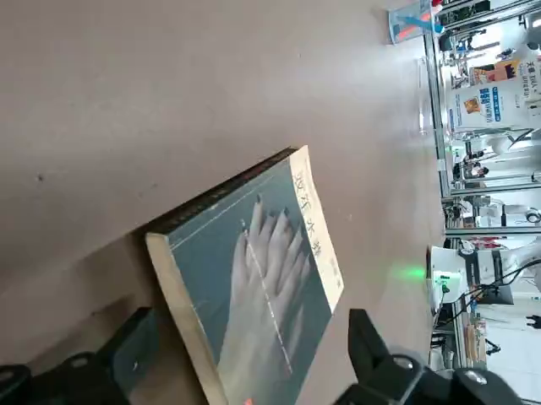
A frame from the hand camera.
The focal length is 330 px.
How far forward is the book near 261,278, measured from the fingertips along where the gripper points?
6.2 centimeters
